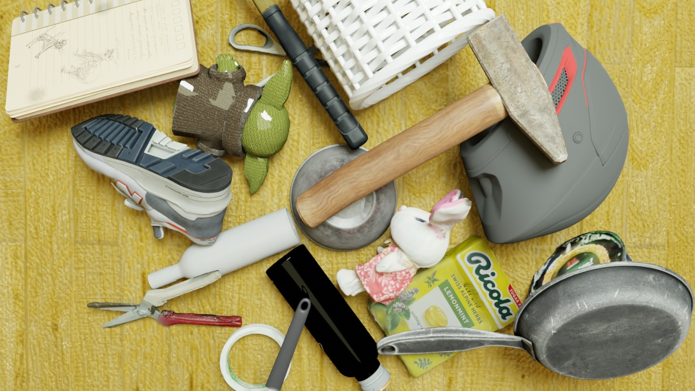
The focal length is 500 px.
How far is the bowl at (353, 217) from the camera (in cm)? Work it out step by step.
Edges: (289, 196), (397, 196)
Physical size: about 13.9 cm
Apparent size = 397 - 289 = 108 px
Distance = focal length * physical size / apparent size = 500 * 13.9 / 108 = 64.4 cm
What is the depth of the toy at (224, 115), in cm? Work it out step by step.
Edges: (219, 55), (251, 194)
Physical size: about 17.7 cm
Apparent size = sqrt((251 - 219)^2 + (194 - 55)^2) = 143 px
Distance = focal length * physical size / apparent size = 500 * 17.7 / 143 = 61.9 cm
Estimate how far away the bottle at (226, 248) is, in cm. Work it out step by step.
Edges: (149, 283), (295, 225)
Physical size: about 20.3 cm
Apparent size = sqrt((295 - 149)^2 + (283 - 225)^2) = 157 px
Distance = focal length * physical size / apparent size = 500 * 20.3 / 157 = 64.6 cm
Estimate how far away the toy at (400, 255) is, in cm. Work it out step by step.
Edges: (455, 189), (352, 296)
Physical size: about 18.3 cm
Apparent size = sqrt((455 - 352)^2 + (296 - 189)^2) = 149 px
Distance = focal length * physical size / apparent size = 500 * 18.3 / 149 = 61.4 cm
